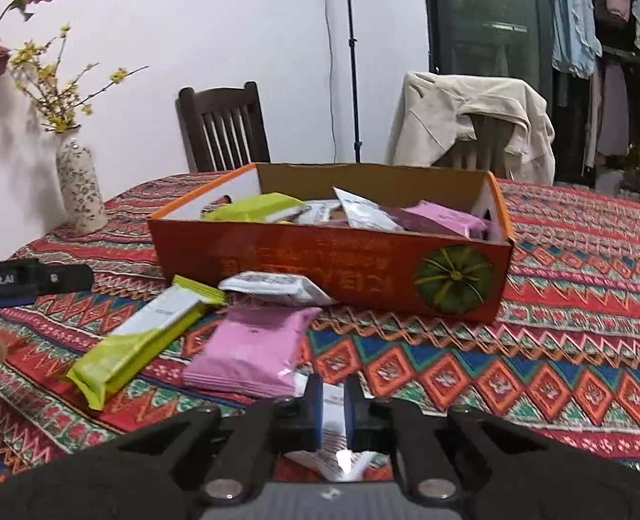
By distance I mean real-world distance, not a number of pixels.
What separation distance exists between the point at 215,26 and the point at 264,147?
487mm

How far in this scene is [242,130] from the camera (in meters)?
1.176

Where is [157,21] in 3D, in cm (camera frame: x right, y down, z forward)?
(-44.2, -66.1, 75.7)

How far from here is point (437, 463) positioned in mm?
59

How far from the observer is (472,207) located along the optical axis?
43.9 cm

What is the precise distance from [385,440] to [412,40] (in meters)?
2.028

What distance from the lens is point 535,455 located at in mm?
55

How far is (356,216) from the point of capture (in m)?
0.315

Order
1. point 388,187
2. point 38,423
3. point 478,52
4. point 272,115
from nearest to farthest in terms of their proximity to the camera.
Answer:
point 38,423 < point 388,187 < point 272,115 < point 478,52

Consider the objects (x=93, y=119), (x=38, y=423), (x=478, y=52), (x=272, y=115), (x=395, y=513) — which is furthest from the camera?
(x=478, y=52)

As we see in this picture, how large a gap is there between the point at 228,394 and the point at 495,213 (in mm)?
270

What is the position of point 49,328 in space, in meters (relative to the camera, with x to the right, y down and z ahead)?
(-0.287, 0.063, 0.300)

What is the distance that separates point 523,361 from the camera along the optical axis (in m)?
0.219

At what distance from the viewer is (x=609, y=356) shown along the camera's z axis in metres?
0.206

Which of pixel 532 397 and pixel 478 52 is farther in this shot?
pixel 478 52

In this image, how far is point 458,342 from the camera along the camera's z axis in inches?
9.67

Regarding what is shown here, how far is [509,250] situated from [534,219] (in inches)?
11.48

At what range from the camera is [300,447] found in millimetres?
87

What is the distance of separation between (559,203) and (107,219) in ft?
2.668

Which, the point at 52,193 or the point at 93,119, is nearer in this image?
the point at 52,193

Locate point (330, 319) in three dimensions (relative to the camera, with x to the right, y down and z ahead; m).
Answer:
(0.009, 0.047, 0.283)

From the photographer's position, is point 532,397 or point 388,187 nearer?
point 532,397

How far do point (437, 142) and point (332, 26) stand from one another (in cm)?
99.6
